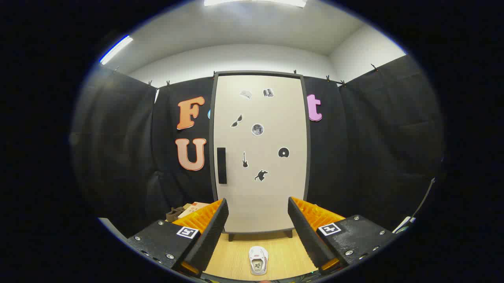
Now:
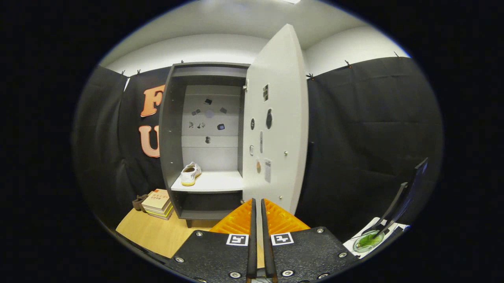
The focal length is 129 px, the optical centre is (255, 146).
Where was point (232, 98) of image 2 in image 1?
hidden
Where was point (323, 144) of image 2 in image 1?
[365, 152]
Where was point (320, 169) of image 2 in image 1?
[362, 179]
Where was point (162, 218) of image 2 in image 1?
hidden
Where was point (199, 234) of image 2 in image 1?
on the gripper
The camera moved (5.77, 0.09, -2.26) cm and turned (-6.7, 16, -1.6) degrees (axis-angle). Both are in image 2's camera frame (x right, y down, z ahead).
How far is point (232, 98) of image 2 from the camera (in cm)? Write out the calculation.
Same point in image 1: hidden, so can't triangulate
Depth ≈ 75.2 cm
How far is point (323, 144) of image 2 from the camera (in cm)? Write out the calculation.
Same point in image 1: (365, 152)
Lens distortion: too large to triangulate
Depth ≈ 100.2 cm
